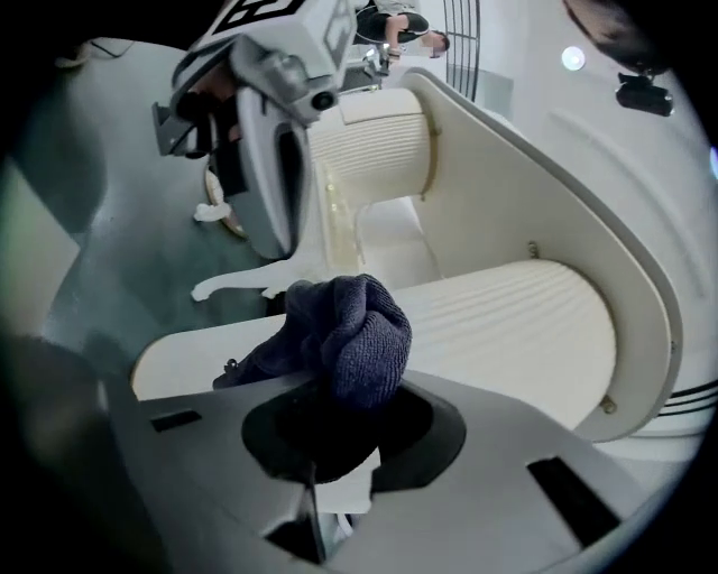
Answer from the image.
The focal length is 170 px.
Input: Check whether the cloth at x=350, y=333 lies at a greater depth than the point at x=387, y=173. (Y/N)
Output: N
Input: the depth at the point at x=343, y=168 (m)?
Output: Around 0.419 meters
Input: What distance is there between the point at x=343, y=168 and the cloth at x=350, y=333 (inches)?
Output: Around 19.1 inches
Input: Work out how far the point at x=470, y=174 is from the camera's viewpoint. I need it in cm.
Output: Around 31.6 centimeters
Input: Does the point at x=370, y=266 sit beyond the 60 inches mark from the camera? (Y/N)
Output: N
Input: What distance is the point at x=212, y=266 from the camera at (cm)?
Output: Around 39.3 centimeters
